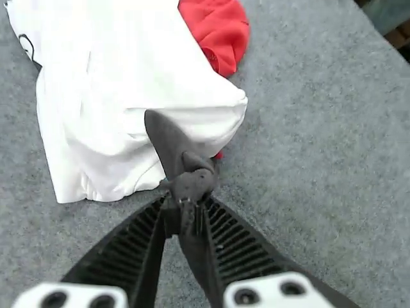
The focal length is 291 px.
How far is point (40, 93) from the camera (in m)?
0.275
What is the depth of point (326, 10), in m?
0.372
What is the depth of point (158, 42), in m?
0.259
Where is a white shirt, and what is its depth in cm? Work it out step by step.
Position in the image: (116, 84)
Edge pixels: (36, 107), (207, 61)
Span in pixels = √((207 − 36)² + (107 − 61)²) = 177 px
Actual span ≈ 16.6 cm
Depth = focal length × actual span ÷ span in pixels = 291 × 16.6 ÷ 177 = 27.3 cm
